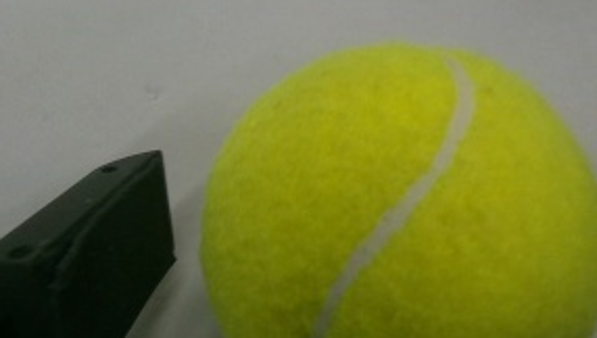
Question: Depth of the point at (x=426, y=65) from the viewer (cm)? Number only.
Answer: 6.1

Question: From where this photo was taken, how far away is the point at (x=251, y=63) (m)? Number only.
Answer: 0.130

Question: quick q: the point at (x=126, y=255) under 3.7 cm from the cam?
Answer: no

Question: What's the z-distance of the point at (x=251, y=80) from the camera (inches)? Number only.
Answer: 5.0

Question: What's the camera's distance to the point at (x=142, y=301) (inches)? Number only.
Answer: 3.2

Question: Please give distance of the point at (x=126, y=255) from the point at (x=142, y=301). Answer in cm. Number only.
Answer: 1.1

